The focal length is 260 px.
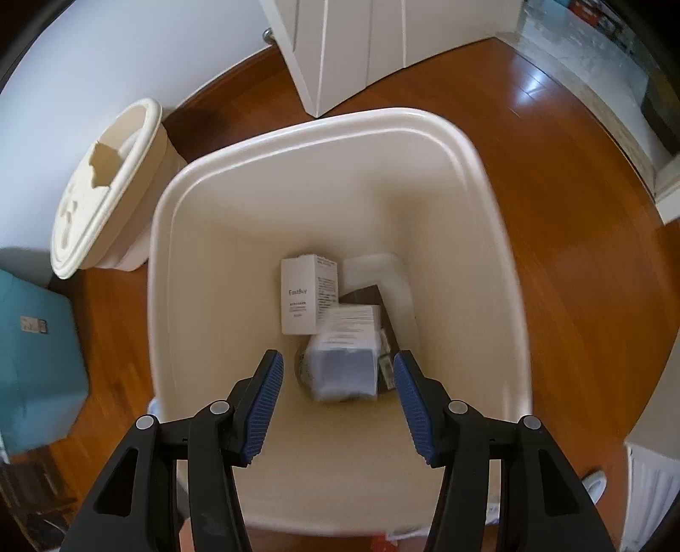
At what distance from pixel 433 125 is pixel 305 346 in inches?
11.91

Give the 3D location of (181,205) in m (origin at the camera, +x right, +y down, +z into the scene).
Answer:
(-0.109, -0.060, 0.153)

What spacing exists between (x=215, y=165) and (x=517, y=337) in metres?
0.195

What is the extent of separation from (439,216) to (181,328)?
19.9 cm

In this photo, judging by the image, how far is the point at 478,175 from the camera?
0.376ft

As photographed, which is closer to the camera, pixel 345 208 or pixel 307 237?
pixel 345 208

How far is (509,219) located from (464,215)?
0.306 metres

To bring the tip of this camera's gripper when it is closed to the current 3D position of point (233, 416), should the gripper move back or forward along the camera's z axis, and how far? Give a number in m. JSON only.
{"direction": "back", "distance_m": 0.054}

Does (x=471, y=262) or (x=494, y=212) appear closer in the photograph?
(x=494, y=212)

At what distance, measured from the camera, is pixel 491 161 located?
14.47 inches

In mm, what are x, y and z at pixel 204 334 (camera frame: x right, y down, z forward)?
(-99, 32, 175)

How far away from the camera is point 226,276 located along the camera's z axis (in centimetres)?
21.4

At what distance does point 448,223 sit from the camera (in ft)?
0.541

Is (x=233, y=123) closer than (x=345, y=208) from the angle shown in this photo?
No

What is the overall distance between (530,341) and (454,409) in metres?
0.354

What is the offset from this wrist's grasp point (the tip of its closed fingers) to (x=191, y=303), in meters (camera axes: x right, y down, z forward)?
(-0.105, -0.028, 0.036)

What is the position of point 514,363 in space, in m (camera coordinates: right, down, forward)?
(0.084, 0.034, 0.102)

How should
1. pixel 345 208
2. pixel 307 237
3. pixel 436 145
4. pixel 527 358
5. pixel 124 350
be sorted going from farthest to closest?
pixel 124 350 > pixel 307 237 > pixel 345 208 > pixel 436 145 > pixel 527 358

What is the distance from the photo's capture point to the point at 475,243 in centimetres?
12.9

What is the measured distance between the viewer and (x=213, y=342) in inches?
7.29

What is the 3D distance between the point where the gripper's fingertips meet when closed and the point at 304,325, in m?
0.176

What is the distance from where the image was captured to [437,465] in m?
0.064

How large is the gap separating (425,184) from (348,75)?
1.263ft

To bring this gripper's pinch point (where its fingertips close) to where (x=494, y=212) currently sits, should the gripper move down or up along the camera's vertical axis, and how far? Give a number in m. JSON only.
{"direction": "up", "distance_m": 0.076}

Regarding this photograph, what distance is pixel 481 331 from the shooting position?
0.449 ft

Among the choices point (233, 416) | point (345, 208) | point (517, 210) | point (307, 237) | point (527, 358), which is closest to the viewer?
point (233, 416)

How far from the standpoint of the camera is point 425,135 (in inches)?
5.04
